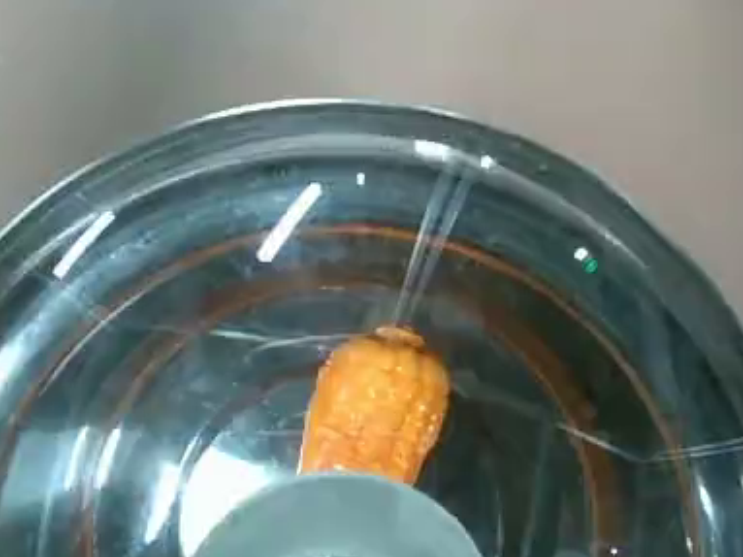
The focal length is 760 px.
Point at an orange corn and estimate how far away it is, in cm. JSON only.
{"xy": [375, 406], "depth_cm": 22.7}
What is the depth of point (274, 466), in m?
0.244
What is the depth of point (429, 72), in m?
0.330
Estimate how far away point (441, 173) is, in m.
0.193
